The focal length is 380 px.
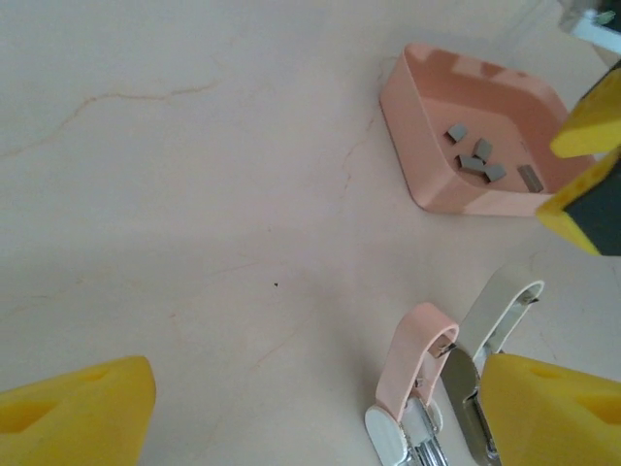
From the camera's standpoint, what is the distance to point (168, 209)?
7.79 inches

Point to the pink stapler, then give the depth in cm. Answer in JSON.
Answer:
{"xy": [417, 360], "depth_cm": 14.9}

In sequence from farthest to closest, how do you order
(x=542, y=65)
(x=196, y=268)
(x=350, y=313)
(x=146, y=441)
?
(x=542, y=65) > (x=350, y=313) > (x=196, y=268) > (x=146, y=441)

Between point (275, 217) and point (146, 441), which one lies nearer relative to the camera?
point (146, 441)

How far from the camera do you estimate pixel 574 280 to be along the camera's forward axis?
1.011 feet

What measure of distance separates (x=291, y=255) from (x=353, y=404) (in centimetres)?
8.3

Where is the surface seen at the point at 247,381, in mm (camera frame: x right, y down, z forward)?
(-29, 69, 176)

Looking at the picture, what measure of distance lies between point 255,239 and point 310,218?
0.127 feet

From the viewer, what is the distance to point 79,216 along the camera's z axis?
7.04 inches

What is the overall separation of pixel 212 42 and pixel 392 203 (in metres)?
0.169

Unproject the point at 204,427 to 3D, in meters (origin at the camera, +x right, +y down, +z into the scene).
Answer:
(-0.045, 0.083, 0.161)

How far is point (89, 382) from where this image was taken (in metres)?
0.076

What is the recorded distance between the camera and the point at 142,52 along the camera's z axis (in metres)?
0.237

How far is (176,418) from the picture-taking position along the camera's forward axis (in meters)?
0.158

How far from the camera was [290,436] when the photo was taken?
172 millimetres

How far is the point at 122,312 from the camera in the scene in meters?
0.168

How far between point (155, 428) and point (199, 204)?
0.356 feet

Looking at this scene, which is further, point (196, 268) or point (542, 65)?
point (542, 65)
